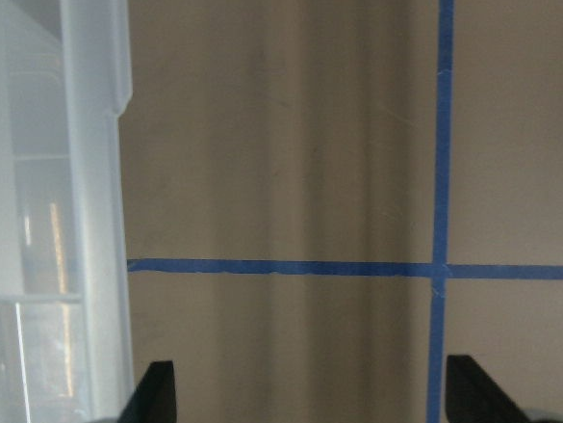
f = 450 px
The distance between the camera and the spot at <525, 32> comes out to 0.295 m.
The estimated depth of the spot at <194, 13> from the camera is 0.300 m.
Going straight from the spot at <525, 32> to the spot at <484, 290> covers 0.176 m.
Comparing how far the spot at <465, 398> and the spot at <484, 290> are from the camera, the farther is the spot at <484, 290>.
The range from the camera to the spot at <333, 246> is 0.315 m.
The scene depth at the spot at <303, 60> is 0.302 m.
